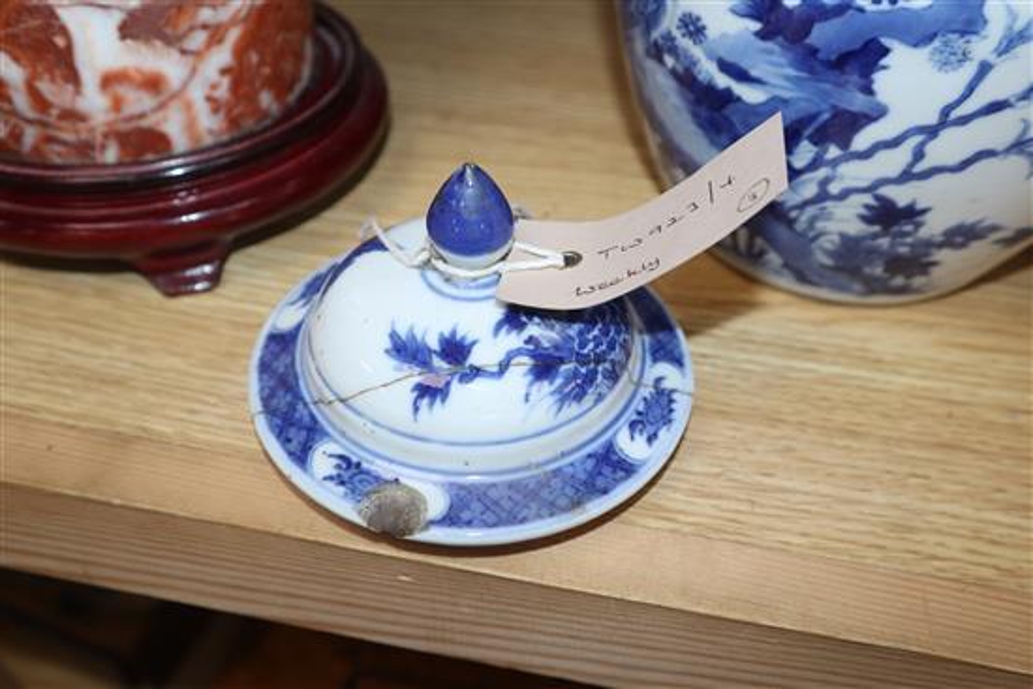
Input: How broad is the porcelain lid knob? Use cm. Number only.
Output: 1.9
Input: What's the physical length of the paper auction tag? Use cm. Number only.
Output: 7.1
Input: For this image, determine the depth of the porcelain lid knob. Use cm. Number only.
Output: 39.0
